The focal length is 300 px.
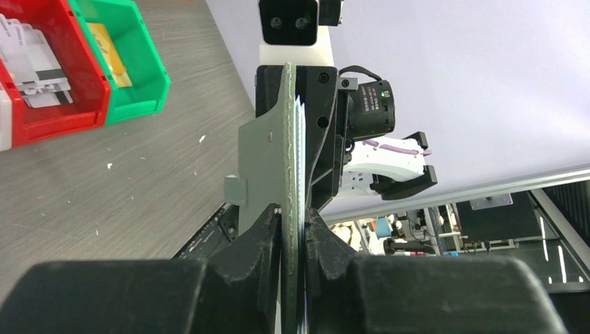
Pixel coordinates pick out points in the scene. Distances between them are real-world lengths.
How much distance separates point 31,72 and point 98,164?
5.72 inches

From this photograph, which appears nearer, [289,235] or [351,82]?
[289,235]

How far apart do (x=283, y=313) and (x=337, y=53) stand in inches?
32.01

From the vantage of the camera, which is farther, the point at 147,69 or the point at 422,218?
the point at 422,218

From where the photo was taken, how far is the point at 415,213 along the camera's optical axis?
1.090 m

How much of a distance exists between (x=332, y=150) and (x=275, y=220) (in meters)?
0.129

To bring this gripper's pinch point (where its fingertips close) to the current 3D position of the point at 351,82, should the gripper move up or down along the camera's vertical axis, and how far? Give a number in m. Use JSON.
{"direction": "up", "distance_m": 0.085}

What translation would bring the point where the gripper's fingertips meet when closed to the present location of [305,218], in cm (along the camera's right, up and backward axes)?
(0.7, -0.1, 3.5)

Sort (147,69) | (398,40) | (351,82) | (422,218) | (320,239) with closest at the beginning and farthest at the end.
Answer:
(320,239) < (351,82) < (147,69) < (398,40) < (422,218)

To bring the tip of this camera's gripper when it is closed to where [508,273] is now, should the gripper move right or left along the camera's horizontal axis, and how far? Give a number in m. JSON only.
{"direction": "right", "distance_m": 0.026}

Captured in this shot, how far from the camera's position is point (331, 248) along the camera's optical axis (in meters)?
0.085

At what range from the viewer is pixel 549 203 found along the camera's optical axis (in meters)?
3.836

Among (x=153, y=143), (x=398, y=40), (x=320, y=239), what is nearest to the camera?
(x=320, y=239)

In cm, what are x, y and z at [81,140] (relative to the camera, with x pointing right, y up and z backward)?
(-31.9, 4.2, -44.5)

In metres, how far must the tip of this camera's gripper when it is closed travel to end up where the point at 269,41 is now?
0.137

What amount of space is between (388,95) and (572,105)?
0.728 meters

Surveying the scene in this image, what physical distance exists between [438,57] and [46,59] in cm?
79.6

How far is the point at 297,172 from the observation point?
0.382ft

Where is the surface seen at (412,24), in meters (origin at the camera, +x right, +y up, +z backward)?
(0.292, 0.358, -0.741)

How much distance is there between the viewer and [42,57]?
398 mm

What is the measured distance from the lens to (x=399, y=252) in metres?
1.581

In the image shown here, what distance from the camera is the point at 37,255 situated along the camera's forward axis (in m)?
0.366

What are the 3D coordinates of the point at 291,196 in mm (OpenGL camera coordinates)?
(-1, -10, -113)

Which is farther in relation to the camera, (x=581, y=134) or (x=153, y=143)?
(x=581, y=134)

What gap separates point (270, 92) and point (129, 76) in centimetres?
44.6

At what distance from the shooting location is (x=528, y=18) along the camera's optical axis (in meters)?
0.679

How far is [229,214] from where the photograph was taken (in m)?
0.698
